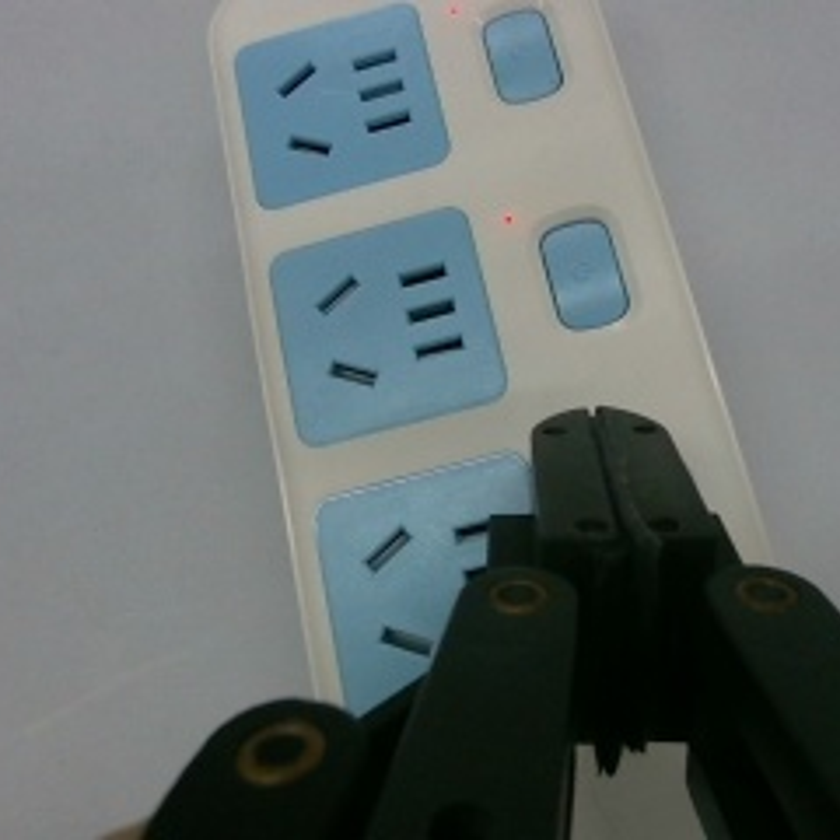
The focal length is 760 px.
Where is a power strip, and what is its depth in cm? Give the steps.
Location: (467, 330)
Edges: (264, 365), (671, 237)
Span in pixels = √((671 − 264)² + (365 − 237)²) = 427 px
Real span ≈ 6.9 cm
Distance = focal length × real span / span in pixels = 760 × 6.9 / 427 = 12.3 cm
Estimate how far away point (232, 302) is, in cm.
15.8
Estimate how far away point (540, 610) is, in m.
0.069
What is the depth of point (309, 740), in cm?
5.8
